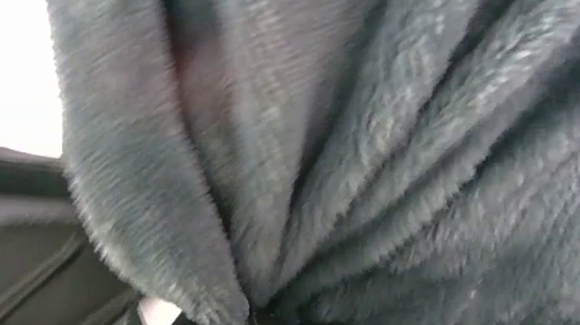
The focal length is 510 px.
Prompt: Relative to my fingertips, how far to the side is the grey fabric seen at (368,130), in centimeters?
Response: About 2.9 cm to the right, I think.

